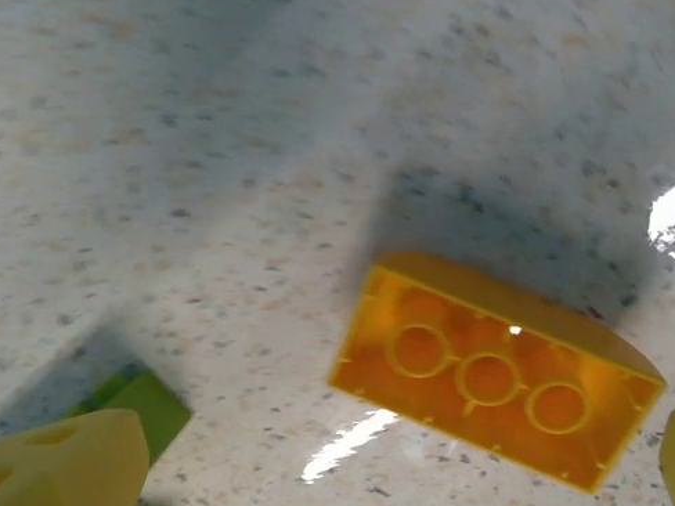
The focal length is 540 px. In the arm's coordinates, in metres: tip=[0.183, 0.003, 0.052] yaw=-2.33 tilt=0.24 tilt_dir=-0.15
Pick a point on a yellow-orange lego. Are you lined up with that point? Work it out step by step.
Yellow-orange lego: at (451, 347)
Spot straight below the gripper: (415, 370)
Error right in the image ~ 0.007 m
Error up in the image ~ 0.004 m
Image right, in the arm's axes = (cos(yaw), sin(yaw)) = (cos(-2.33), sin(-2.33)) = (-0.688, -0.725)
Image up, in the arm's axes = (-sin(yaw), cos(yaw)) = (0.725, -0.688)
Move = error right * image right + error up * image up = 0.007 * (-0.688, -0.725) + 0.004 * (0.725, -0.688) = (-0.002, -0.008) m
Goal = tip + move = (0.183, 0.003) + (-0.002, -0.008) = (0.181, -0.005) m
Distance to move = sqrt((-0.002)**2 + (-0.008)**2) = 0.008 m
Lined up (within 0.02 m)? 0.008 < 0.02, so yes
